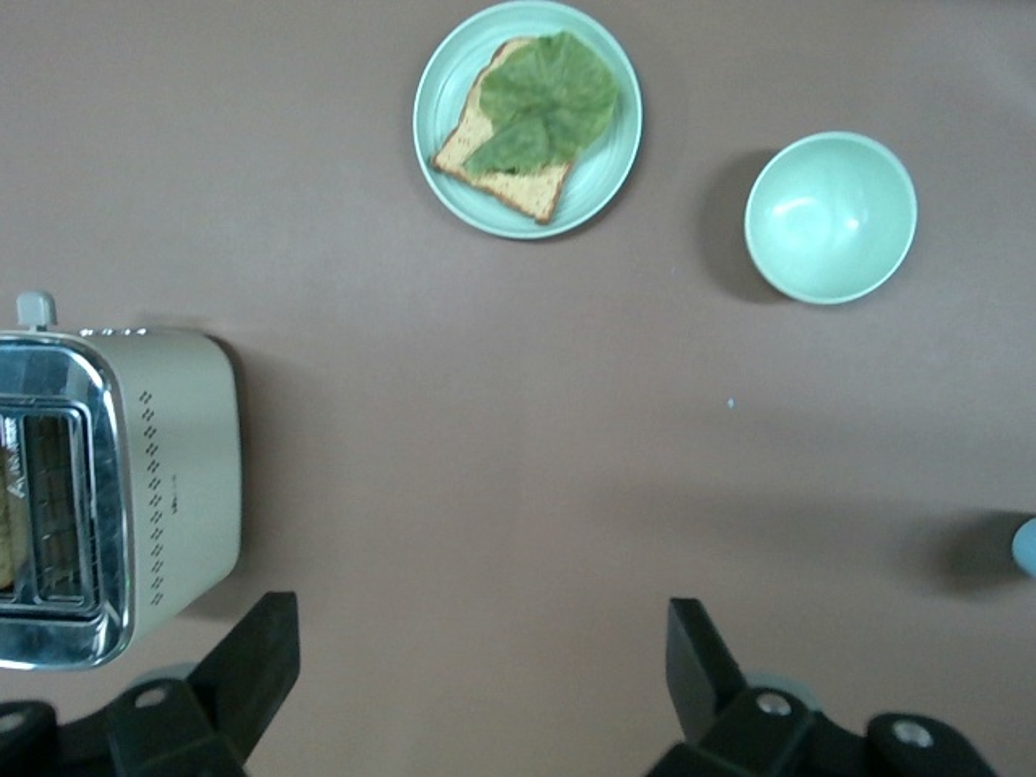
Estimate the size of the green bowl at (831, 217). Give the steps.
True size: about 13.9 cm
Edges: (830, 131), (830, 305)
Apparent size = 305 - 131 = 174 px
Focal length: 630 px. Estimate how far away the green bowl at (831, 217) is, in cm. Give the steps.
Distance = focal length * true size / apparent size = 630 * 13.9 / 174 = 50.3 cm
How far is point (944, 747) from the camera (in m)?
0.092
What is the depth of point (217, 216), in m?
0.595
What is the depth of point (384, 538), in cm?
61.7
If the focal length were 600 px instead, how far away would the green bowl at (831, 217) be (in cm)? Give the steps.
Distance = focal length * true size / apparent size = 600 * 13.9 / 174 = 47.9 cm
